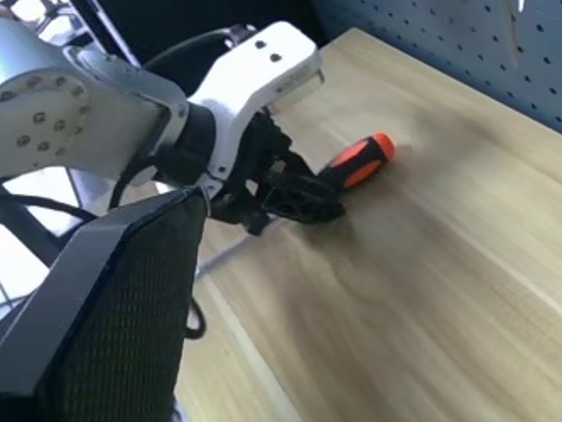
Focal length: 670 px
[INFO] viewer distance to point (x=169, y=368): 92 millimeters.
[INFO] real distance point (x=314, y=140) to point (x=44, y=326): 468 millimeters.
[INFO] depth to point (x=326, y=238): 448 millimeters.
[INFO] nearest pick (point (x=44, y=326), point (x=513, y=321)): Point (x=44, y=326).
